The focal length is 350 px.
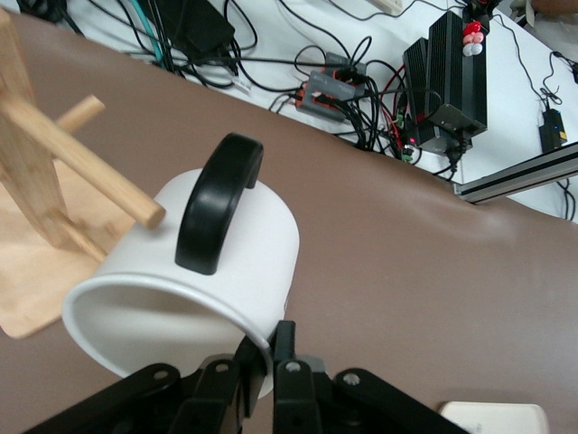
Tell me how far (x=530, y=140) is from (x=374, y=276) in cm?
77.0

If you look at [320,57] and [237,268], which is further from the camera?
[320,57]

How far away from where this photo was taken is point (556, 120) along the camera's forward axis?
1082mm

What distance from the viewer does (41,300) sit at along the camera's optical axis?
1.204 feet

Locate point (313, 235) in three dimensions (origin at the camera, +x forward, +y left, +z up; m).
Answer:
(0.563, -0.035, -0.023)

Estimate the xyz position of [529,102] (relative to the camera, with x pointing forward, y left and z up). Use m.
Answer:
(1.077, -0.739, 0.367)

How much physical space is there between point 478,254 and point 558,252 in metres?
0.349

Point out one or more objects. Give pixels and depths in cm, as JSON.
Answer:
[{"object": "tray", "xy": [492, 419], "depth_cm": 64.8}, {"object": "cup", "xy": [227, 262], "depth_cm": 13.7}]

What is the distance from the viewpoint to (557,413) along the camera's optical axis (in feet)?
2.461

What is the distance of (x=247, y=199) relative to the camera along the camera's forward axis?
0.162m

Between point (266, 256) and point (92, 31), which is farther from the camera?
point (92, 31)

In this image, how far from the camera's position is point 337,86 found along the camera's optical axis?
0.611 metres

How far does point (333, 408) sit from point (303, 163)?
1.659 feet

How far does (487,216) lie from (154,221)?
840 millimetres

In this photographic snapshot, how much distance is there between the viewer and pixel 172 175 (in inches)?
18.77

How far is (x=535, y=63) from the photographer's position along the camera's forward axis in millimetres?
1174

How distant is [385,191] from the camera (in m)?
0.664

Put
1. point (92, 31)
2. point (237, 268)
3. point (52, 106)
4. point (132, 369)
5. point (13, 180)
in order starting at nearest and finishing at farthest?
point (237, 268)
point (132, 369)
point (13, 180)
point (52, 106)
point (92, 31)
